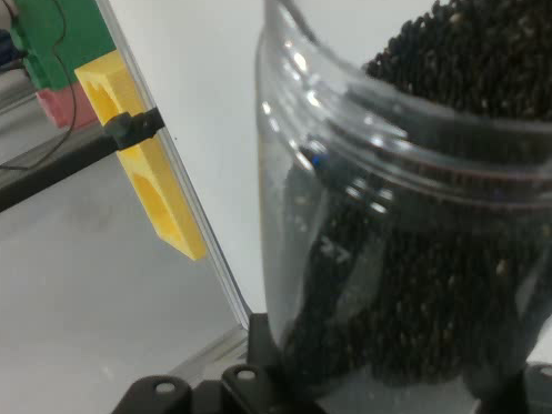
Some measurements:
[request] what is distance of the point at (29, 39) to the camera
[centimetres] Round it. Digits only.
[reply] 202
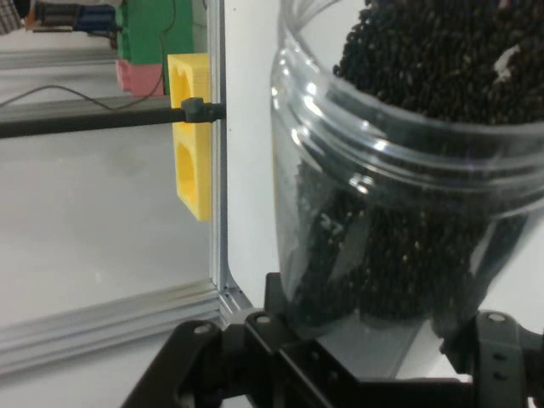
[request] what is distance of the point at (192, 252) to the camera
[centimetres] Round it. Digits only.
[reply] 120
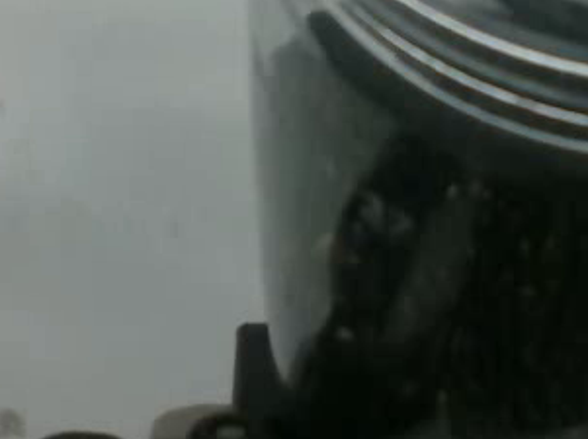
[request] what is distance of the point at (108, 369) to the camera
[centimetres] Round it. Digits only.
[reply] 29
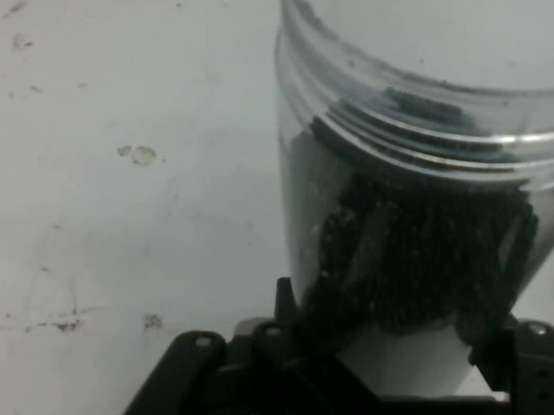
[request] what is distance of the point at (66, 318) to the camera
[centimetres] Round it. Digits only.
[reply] 26
